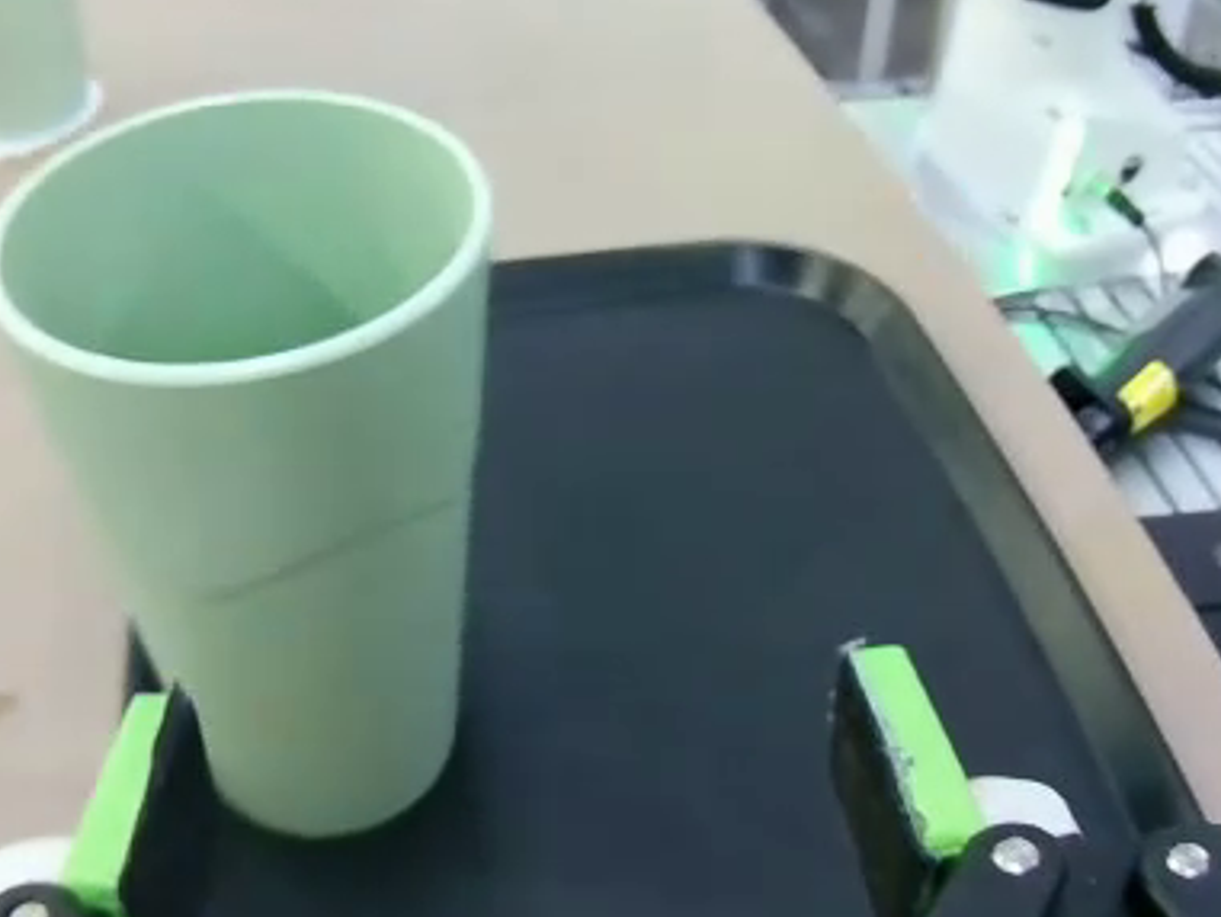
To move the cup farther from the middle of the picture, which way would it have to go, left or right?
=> Left
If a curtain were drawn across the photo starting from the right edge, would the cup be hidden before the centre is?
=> No
